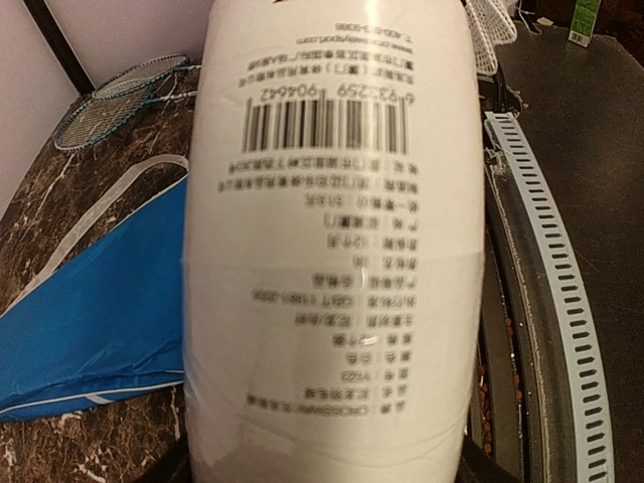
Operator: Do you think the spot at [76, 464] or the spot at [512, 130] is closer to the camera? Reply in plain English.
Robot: The spot at [76, 464], by the look of it.
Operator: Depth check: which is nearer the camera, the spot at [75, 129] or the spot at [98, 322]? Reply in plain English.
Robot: The spot at [98, 322] is closest.
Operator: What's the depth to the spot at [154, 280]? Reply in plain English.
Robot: 30.6 cm, roughly.
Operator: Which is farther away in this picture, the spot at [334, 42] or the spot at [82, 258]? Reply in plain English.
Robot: Farther: the spot at [82, 258]
